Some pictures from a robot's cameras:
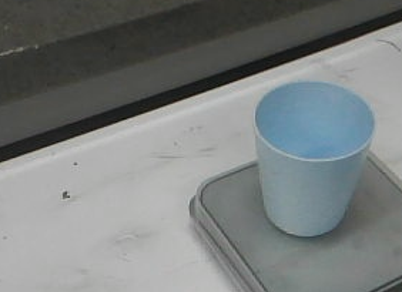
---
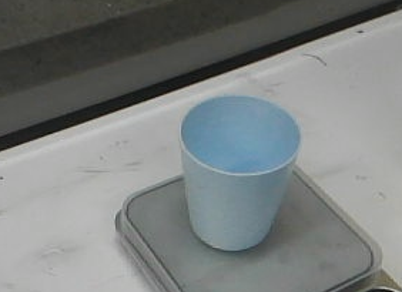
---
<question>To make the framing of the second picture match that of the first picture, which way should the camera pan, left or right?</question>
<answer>left</answer>
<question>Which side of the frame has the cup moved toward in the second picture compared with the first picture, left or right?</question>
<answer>left</answer>
